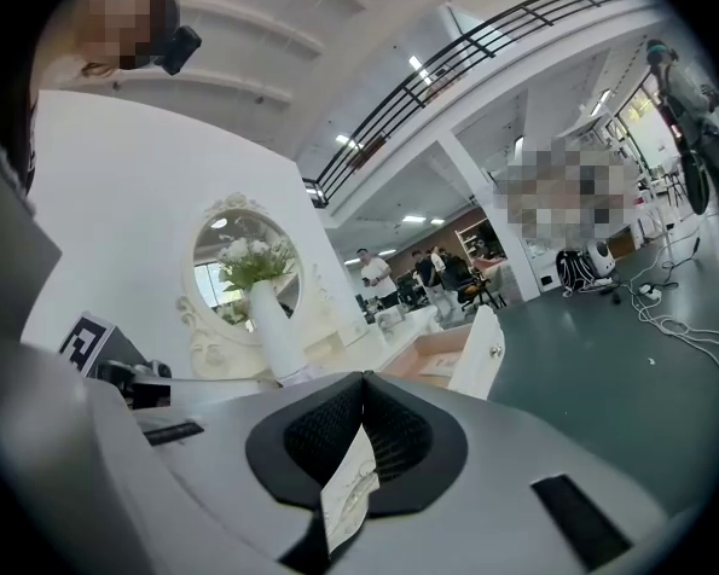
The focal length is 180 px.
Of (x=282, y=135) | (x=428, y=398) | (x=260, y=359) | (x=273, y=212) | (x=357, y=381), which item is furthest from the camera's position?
(x=282, y=135)

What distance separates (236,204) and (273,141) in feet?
14.391

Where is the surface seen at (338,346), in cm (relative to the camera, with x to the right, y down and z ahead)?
(-8.4, 23.9, 72.5)

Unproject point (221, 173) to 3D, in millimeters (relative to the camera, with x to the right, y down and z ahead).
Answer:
(-718, -581, 717)

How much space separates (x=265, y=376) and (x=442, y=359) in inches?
22.17

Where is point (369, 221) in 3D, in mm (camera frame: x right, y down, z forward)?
(219, -1512, 4023)

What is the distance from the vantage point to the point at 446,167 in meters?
2.810

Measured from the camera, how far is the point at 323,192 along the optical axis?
11.448 ft

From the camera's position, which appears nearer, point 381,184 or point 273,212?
point 273,212

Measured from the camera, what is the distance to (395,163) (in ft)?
7.468

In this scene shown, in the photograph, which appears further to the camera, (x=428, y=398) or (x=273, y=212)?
(x=273, y=212)

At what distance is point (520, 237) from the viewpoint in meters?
1.642

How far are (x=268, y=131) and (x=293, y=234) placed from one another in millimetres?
4353

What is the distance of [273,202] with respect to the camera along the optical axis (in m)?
0.874

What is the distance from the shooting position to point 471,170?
1726 millimetres

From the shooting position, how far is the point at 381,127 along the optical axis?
2502 mm

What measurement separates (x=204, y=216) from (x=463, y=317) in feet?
12.367

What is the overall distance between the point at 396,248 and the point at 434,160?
10.516 feet

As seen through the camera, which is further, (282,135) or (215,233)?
(282,135)

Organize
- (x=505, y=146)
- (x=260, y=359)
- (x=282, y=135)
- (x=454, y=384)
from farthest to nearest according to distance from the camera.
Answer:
(x=282, y=135) → (x=505, y=146) → (x=260, y=359) → (x=454, y=384)

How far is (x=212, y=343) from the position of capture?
1.665 feet

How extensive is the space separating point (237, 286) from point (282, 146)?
4879 millimetres

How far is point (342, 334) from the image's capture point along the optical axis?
73.5 centimetres
